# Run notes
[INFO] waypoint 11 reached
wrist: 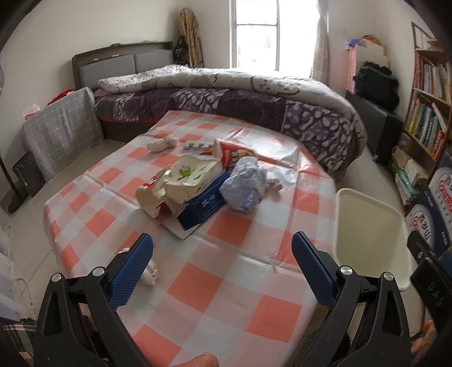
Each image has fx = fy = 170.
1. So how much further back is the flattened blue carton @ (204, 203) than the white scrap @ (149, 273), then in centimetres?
8.4 cm
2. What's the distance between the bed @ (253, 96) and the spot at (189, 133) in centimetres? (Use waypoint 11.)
31.3 cm
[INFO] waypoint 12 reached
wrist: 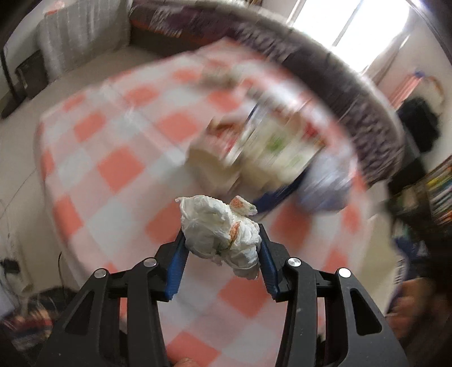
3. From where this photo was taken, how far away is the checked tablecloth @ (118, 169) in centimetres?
20.3 cm
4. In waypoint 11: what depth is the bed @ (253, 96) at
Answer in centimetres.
61.8 cm
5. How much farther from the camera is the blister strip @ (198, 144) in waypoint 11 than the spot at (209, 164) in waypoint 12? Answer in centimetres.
24.8 cm
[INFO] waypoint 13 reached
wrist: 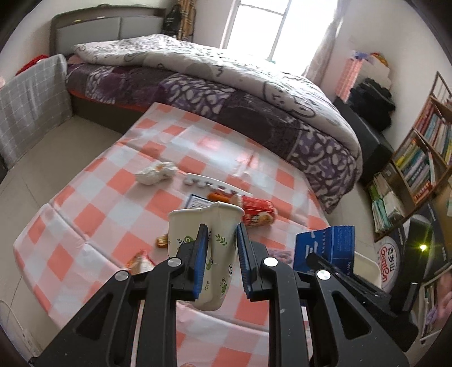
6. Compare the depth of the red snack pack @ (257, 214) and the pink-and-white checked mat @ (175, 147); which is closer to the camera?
The red snack pack
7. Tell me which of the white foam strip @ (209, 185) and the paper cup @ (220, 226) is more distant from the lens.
The white foam strip
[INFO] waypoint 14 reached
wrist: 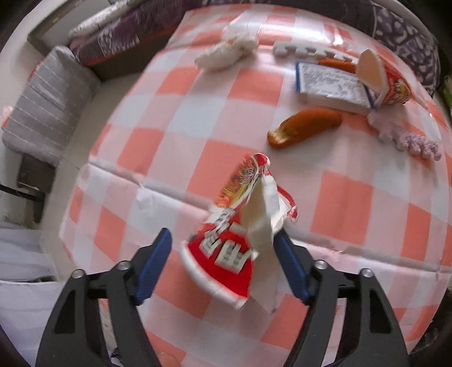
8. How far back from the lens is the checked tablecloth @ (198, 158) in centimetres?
16.7 cm
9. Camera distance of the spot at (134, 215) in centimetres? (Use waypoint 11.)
29.4 cm
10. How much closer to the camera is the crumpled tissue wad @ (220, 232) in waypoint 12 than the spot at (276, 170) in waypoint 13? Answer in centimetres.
37.7 cm
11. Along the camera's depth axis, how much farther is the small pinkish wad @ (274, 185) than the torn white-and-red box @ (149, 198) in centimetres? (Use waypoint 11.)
6.0 cm
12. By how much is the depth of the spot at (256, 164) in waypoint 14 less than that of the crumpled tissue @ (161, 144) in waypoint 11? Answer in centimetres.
35.5 cm
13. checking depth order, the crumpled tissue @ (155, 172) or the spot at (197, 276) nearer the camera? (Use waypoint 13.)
The spot at (197, 276)
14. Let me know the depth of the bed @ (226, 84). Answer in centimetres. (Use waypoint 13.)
57.6 cm
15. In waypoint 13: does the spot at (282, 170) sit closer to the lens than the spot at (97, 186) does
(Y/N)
N
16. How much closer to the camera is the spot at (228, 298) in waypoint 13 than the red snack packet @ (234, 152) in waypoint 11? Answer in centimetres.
12.2 cm
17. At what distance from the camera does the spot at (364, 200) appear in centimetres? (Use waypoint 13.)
97.4 cm
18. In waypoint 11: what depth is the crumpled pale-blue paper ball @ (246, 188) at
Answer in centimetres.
25.3 cm
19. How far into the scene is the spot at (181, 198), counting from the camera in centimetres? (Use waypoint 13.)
34.6 cm
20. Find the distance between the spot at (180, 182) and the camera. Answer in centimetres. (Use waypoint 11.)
25.7 cm
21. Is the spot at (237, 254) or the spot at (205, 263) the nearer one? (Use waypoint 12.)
The spot at (237, 254)
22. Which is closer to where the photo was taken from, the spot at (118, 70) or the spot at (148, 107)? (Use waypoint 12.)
The spot at (148, 107)
